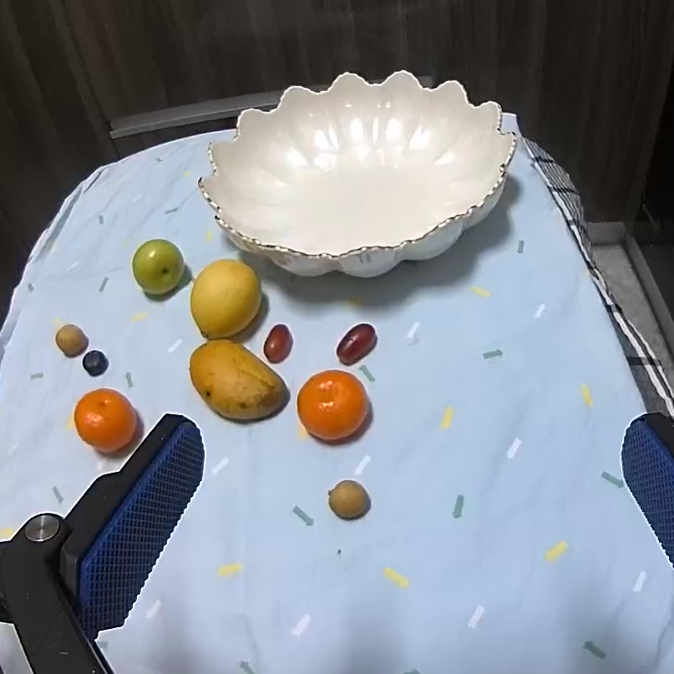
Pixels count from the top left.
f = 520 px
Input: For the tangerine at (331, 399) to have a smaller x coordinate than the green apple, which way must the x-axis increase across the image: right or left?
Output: Left
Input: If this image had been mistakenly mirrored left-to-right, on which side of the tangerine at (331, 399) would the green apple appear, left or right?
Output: Right
